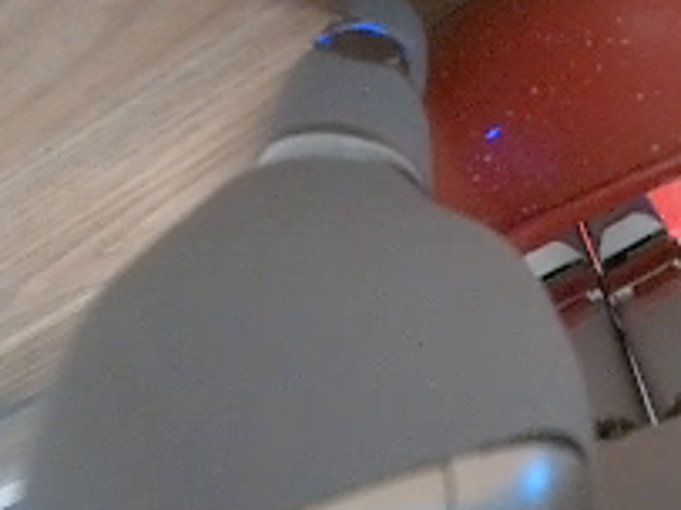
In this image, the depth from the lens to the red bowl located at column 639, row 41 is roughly 110 mm.
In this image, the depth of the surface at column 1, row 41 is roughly 134 mm.
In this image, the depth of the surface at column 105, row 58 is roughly 146 mm.
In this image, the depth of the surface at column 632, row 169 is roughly 104 mm.
